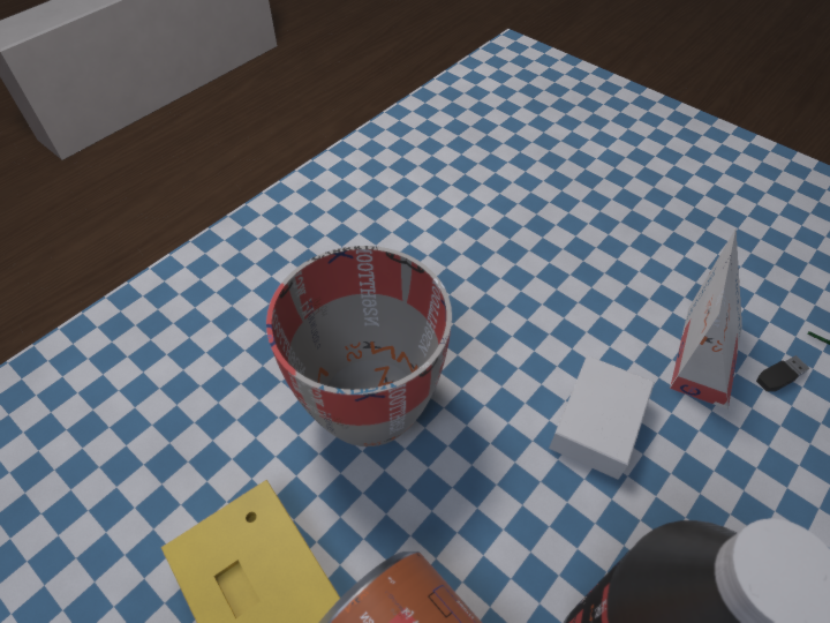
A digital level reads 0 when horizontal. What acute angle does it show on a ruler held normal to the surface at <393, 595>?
About 73°

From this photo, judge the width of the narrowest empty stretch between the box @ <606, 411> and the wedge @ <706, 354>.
About 2.0 centimeters

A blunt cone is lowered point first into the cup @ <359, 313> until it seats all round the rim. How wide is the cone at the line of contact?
About 9.2 centimeters

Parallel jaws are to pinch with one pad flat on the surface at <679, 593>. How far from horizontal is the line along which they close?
About 29°

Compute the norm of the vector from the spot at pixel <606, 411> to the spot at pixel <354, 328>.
About 16.5 centimeters

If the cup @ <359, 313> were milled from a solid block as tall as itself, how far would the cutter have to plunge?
About 9.3 centimeters

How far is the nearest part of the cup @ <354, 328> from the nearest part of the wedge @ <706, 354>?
About 14.9 centimeters

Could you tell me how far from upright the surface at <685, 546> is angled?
About 29°

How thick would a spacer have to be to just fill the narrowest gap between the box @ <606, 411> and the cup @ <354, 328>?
About 7.6 centimeters

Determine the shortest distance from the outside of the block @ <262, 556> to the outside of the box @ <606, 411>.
About 15.0 centimeters

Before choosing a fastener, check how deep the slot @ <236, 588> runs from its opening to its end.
About 0.5 centimeters

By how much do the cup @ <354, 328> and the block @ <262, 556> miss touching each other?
About 4.1 centimeters

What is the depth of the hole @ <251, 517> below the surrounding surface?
About 0.6 centimeters

